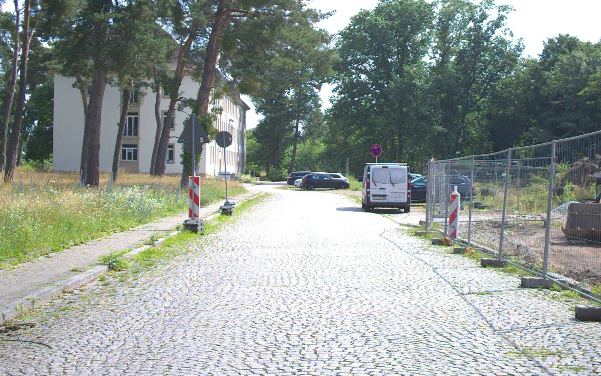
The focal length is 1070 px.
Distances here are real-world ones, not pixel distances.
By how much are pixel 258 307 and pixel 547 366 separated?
419cm

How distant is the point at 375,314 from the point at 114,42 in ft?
132

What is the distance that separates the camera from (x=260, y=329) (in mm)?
10149

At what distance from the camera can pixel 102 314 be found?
11426 mm

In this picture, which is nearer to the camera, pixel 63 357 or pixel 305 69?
pixel 63 357

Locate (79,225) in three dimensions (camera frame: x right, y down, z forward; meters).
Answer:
(-4.35, 0.82, 21.36)

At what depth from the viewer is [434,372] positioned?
26.7 ft

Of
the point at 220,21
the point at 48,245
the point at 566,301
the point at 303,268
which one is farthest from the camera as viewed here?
the point at 220,21

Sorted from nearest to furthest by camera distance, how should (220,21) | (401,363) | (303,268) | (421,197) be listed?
1. (401,363)
2. (303,268)
3. (421,197)
4. (220,21)

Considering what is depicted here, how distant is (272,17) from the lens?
199 ft

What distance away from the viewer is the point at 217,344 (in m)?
9.24

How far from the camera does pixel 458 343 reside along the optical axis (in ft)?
31.2

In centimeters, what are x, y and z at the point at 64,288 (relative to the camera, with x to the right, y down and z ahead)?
(-294, 130, 1344)

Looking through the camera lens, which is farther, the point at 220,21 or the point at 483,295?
the point at 220,21

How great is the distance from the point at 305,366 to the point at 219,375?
2.40ft

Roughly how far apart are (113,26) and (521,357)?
4211cm

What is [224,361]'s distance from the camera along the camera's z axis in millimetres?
8476

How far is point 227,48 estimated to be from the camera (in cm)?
6906

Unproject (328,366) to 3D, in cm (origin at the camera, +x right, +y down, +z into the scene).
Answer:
(23, 139, 824)

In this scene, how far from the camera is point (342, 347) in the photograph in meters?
9.09

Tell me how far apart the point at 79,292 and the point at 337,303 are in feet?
11.6

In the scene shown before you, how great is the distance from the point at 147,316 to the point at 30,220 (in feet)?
23.0

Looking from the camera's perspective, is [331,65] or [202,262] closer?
[202,262]
